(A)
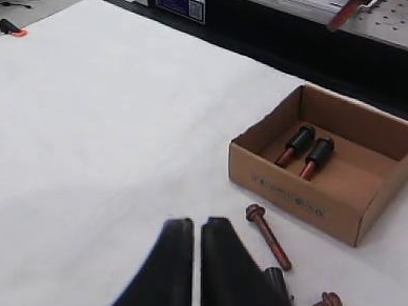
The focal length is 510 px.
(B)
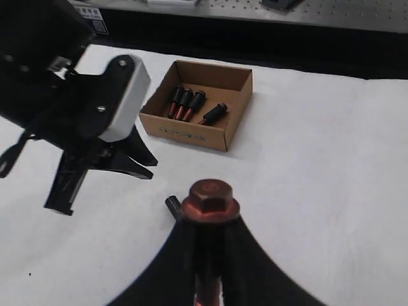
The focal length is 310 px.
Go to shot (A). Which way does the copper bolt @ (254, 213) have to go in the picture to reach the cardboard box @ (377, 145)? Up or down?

up

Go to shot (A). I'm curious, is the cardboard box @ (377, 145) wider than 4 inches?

yes

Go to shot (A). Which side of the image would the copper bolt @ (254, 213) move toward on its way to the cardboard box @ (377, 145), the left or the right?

right

